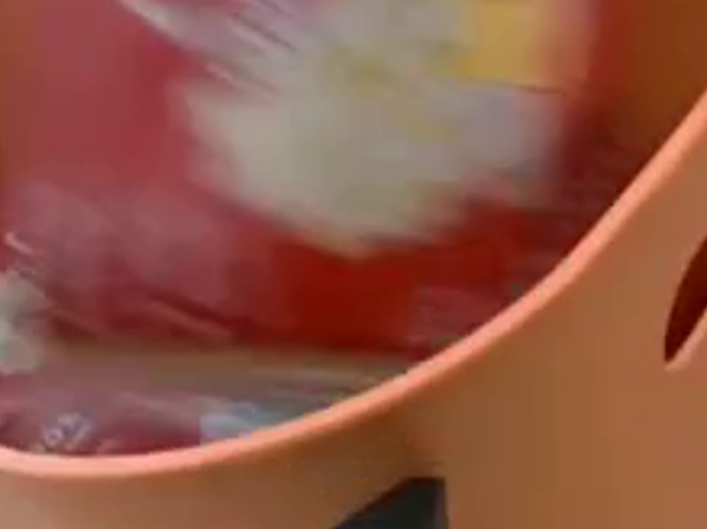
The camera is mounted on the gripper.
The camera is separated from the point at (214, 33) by 217 millimetres.
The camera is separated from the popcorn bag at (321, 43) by 207 millimetres.
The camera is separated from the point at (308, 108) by 211 millimetres.
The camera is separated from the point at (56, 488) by 111 millimetres.
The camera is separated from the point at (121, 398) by 242 millimetres.
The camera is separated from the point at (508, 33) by 196 millimetres.
